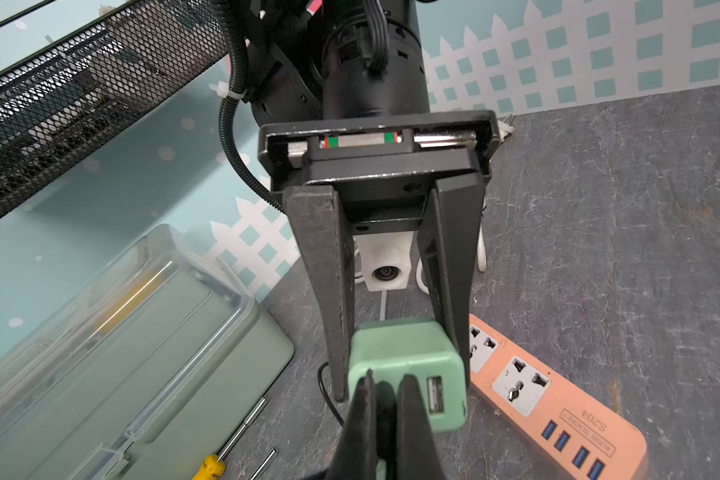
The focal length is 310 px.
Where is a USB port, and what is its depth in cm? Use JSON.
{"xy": [435, 395], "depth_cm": 10.6}
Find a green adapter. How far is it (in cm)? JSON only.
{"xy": [407, 347], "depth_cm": 10.9}
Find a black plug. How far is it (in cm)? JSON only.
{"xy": [386, 404], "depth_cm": 9.0}
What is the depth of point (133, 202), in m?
0.491
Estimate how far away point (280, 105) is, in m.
0.194
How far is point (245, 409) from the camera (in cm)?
39.5
